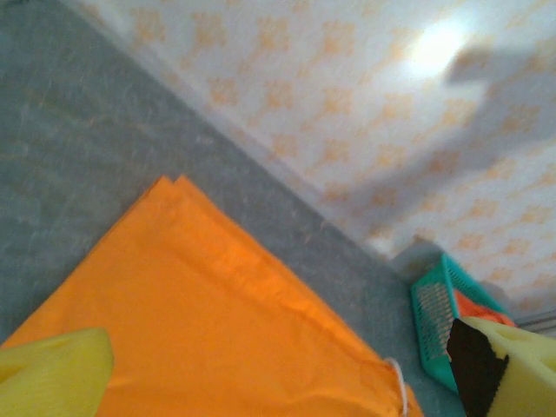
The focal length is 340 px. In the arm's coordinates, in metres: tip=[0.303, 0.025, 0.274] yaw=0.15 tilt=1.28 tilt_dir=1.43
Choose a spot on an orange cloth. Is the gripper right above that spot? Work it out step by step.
Orange cloth: pixel (217, 330)
Spot straight below the gripper: below the image
Error right in the image: about 0.134 m
Error up in the image: about 0.103 m
Image right, in the arm's axes = (cos(yaw), sin(yaw)) = (cos(0.15), sin(0.15)) = (0.989, 0.149)
Image up, in the arm's axes = (-sin(yaw), cos(yaw)) = (-0.149, 0.989)
Move = error right * image right + error up * image up = 0.134 * (0.989, 0.149) + 0.103 * (-0.149, 0.989) = (0.117, 0.122) m
Target = tip + move = (0.303, 0.025) + (0.117, 0.122) = (0.420, 0.147) m
Length of the move = sqrt(0.117^2 + 0.122^2) = 0.169 m
Lined up (within 0.02 m)? 0.169 >= 0.02, so no
